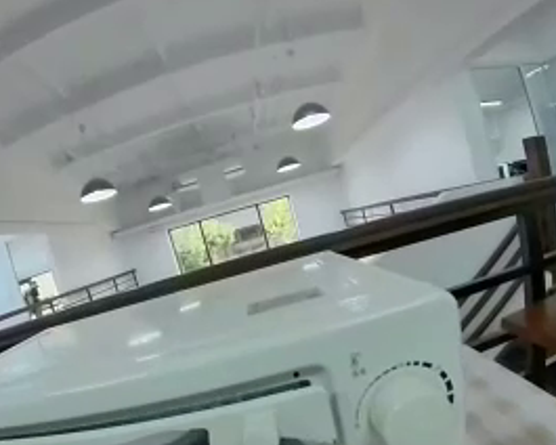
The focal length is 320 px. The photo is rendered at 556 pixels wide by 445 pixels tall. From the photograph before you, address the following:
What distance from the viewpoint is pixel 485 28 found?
2274 mm

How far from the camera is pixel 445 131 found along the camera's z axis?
11.629ft

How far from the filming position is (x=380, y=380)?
0.13 m

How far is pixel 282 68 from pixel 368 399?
16.920 feet

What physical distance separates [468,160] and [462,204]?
10.239 feet

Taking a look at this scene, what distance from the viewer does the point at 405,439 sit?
121 mm

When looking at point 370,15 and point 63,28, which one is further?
point 370,15

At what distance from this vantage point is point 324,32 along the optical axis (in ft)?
13.44

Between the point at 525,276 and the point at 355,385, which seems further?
the point at 525,276

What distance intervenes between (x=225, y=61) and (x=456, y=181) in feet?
10.75

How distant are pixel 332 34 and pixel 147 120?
303.2 cm

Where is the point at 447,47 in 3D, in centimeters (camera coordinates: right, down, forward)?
(165.8, -175.9, 285.4)

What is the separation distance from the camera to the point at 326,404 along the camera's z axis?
0.394 feet

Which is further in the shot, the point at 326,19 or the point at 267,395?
the point at 326,19

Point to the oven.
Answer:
(206, 343)

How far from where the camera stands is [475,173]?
330.1cm

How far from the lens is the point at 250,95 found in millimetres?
5139

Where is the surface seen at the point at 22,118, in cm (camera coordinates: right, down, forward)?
(-344.3, -158.9, 359.1)
